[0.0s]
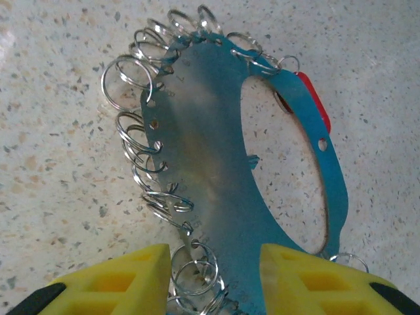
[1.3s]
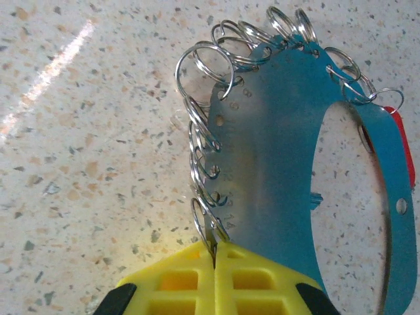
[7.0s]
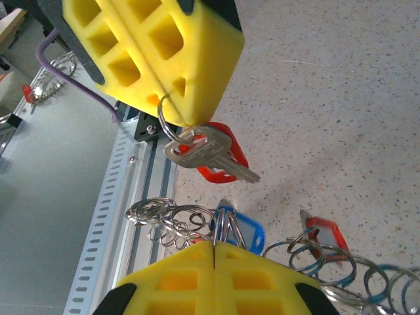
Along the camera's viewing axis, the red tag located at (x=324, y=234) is 211 mm out.
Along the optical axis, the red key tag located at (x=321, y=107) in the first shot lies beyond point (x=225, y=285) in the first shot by 51 mm.
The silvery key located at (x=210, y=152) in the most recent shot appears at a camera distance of 97 mm.
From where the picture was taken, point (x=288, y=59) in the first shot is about 170 mm away.
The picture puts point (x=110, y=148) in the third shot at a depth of 417 mm.
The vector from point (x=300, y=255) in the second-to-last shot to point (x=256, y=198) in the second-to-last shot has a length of 35 mm.
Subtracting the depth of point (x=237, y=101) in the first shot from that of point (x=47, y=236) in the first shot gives -46 mm.
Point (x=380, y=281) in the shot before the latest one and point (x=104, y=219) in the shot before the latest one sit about 140 mm from each other.
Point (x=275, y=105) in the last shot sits 308 mm from the camera.
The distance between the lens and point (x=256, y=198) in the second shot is 106 mm.
